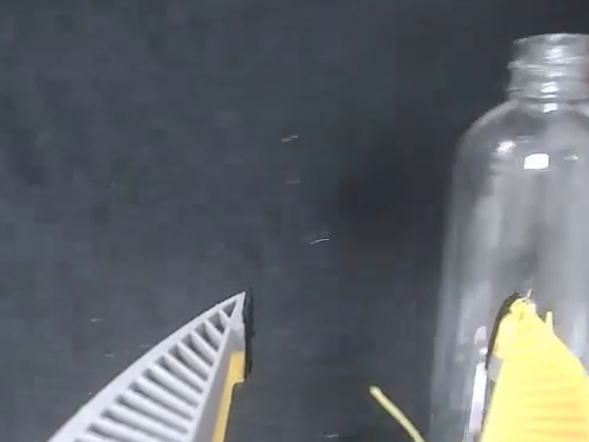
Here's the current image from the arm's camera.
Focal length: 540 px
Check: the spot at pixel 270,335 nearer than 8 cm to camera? no
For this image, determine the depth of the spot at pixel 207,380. 10.0 cm
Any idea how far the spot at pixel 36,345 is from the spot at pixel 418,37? 15.5 cm
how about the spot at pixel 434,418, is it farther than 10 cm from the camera yes
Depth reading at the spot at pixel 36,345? 18.1 cm
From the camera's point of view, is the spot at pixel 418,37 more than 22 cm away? no
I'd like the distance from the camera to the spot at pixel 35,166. 17.0 cm
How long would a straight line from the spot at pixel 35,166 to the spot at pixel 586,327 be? 17.1 cm
